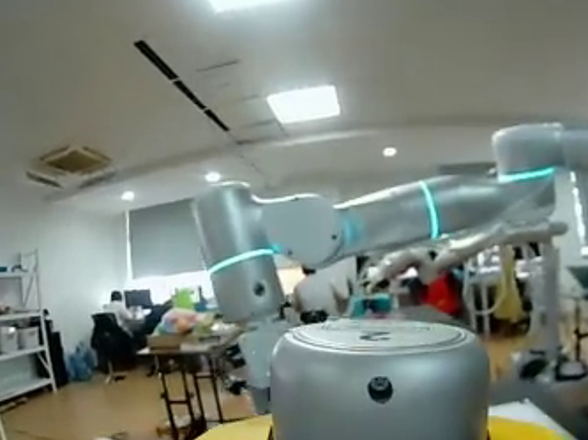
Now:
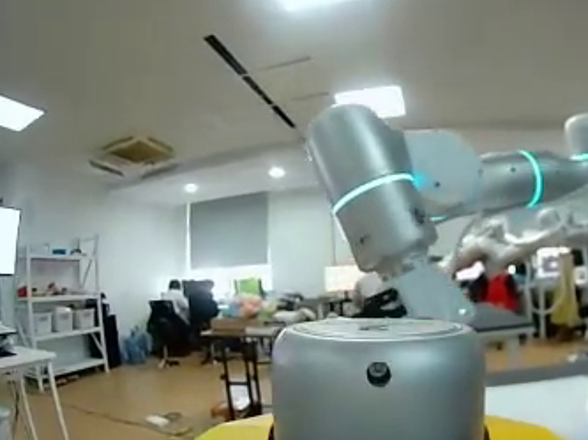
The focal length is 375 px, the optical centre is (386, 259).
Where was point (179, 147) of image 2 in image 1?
[115, 155]
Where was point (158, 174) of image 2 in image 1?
[95, 183]
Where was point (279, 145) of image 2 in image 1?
[214, 150]
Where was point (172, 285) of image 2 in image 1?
[114, 296]
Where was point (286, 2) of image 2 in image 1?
[216, 4]
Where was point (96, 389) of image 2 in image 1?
[45, 412]
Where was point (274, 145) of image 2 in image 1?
[209, 150]
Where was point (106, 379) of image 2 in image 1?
[55, 399]
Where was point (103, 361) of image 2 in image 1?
[50, 381]
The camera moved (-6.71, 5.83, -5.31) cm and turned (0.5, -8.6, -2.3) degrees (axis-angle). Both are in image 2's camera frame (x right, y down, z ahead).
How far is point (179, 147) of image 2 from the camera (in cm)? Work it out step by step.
In image 1: (115, 155)
Lens distortion: too large to triangulate
Depth ≈ 367.8 cm
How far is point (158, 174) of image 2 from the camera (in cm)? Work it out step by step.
In image 1: (95, 183)
Lens distortion: too large to triangulate
Depth ≈ 420.2 cm
